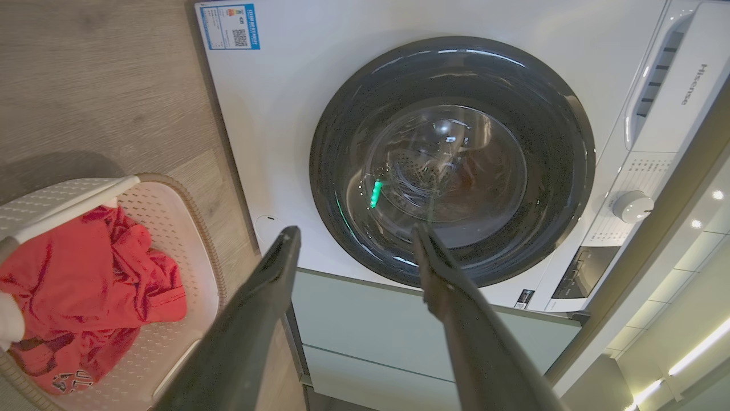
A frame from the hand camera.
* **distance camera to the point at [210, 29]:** 49.1 centimetres
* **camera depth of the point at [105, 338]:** 37.8 centimetres
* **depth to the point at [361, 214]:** 58.5 centimetres
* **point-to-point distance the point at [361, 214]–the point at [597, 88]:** 43.2 centimetres
